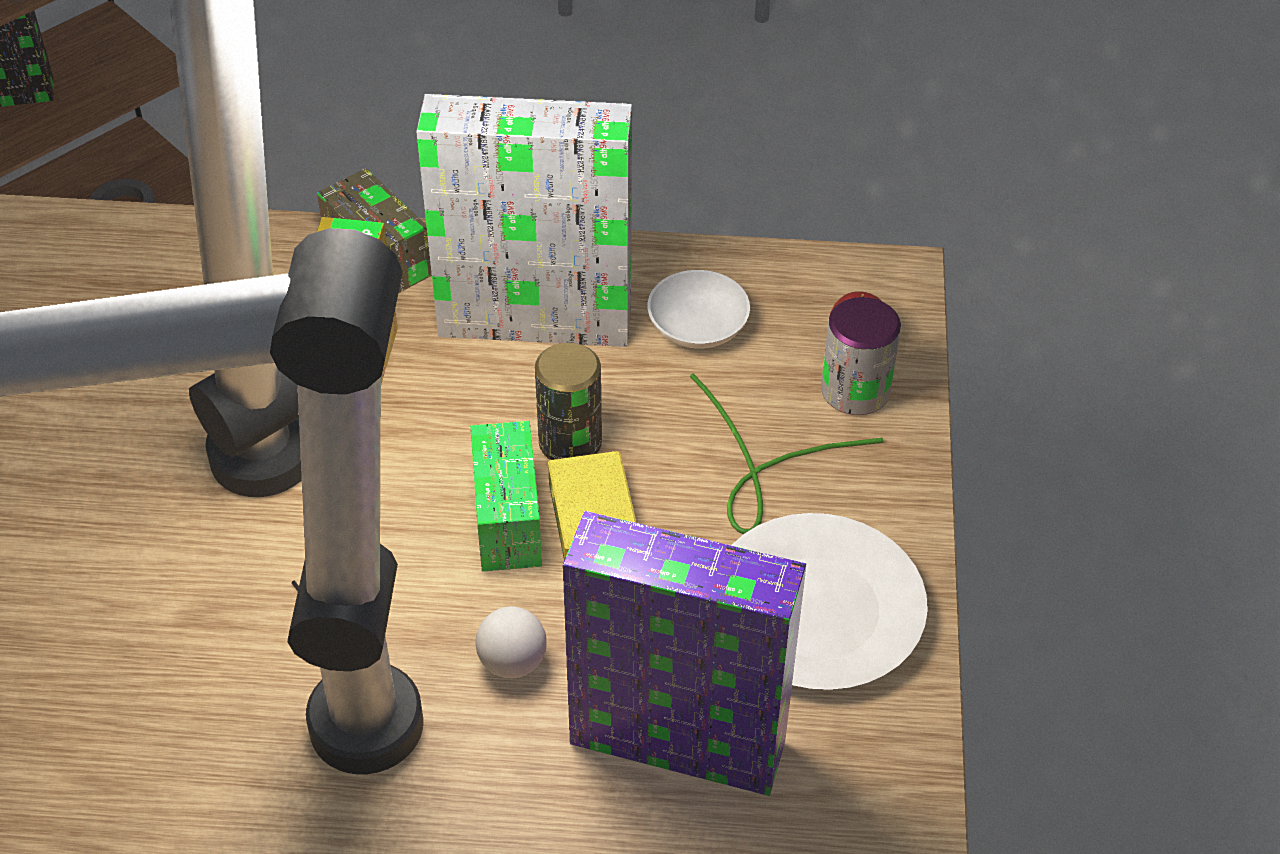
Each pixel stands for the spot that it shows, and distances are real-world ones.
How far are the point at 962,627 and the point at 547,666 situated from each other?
111.6 cm

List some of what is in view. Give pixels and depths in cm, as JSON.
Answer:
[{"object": "box", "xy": [680, 650], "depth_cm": 160.2}, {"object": "ball", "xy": [511, 642], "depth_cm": 176.9}]

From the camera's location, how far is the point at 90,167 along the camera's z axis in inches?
134.44

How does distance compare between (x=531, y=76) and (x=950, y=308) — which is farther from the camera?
(x=531, y=76)

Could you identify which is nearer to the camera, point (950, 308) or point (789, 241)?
point (789, 241)

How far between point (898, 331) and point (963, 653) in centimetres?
92.2

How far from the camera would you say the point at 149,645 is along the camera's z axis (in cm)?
183.8

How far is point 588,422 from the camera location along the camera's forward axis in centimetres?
194.1

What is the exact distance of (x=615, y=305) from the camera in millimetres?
2047

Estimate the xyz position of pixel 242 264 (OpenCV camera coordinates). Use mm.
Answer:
(-350, -143, 1694)

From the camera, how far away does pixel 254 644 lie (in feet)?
6.034

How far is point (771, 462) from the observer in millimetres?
1983

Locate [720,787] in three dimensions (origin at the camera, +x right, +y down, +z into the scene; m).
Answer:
(0.073, 0.326, 1.741)

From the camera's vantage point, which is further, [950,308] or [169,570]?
[950,308]

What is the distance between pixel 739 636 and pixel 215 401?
0.611 meters

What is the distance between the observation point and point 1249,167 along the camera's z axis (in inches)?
135.68

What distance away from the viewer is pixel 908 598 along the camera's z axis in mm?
1862

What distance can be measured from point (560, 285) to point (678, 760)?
551 millimetres
